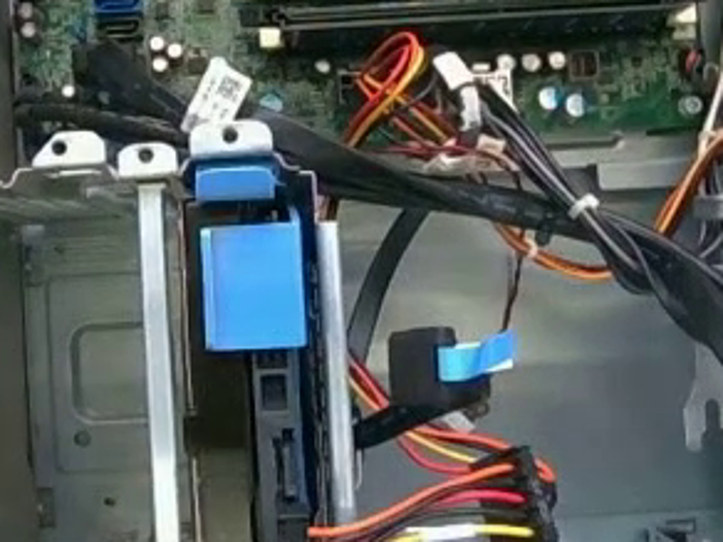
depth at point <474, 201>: 11.7 in.
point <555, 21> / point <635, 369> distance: 5.2 in.
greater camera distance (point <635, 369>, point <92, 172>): Point <635, 369>.
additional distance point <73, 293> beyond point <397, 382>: 6.1 in.
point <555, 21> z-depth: 13.1 in.
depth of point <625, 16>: 13.0 in.
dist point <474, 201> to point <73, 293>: 5.9 in.
